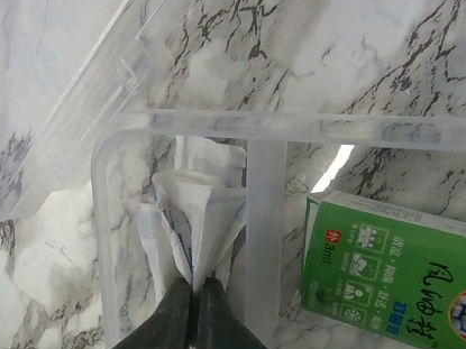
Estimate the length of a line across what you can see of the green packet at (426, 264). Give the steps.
Actual span ≈ 3.3 cm
Opposite edges: (400, 340), (443, 219)
Span in the image = √((443 − 400)² + (340 − 219)²) = 128 px
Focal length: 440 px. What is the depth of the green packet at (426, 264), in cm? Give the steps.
Depth = focal length × actual span / span in the image = 440 × 3.3 / 128 = 11.3 cm
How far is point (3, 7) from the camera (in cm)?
17.4
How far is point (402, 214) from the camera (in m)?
0.112
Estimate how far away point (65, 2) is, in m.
0.160
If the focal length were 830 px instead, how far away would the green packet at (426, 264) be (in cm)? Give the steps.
Depth = focal length × actual span / span in the image = 830 × 3.3 / 128 = 21.4 cm
